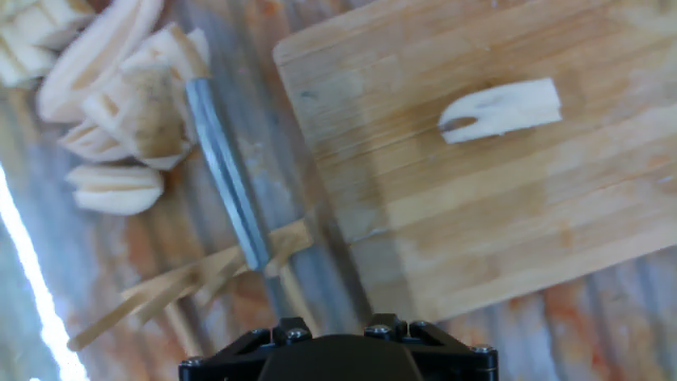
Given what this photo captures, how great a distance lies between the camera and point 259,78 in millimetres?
364

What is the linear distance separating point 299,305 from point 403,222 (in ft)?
0.348

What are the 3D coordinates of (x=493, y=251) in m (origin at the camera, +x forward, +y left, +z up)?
(0.350, -0.110, -0.040)

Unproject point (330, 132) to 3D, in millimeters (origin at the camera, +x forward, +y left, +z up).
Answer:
(348, 9, 47)

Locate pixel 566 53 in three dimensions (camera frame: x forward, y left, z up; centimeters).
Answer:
(33.2, -15.5, 9.9)

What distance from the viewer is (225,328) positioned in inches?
15.23

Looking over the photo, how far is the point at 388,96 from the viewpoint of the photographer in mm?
342

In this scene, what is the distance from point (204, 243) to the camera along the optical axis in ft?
1.247

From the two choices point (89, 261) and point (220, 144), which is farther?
point (89, 261)

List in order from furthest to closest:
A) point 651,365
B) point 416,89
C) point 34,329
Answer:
1. point 34,329
2. point 651,365
3. point 416,89

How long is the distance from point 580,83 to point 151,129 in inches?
11.47

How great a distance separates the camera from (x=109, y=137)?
1.134 ft

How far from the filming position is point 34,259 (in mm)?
392

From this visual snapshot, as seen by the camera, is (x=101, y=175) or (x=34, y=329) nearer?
(x=101, y=175)

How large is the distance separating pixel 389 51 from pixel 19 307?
36.5cm

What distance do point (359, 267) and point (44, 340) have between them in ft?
0.894

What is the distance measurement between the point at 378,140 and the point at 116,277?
238 millimetres

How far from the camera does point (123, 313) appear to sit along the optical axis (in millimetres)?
346

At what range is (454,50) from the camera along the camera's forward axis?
13.24 inches

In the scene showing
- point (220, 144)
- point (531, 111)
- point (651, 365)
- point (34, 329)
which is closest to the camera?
point (220, 144)

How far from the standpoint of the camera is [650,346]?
14.48 inches

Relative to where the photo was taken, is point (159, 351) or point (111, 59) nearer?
point (111, 59)

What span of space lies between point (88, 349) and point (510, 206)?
0.356 m
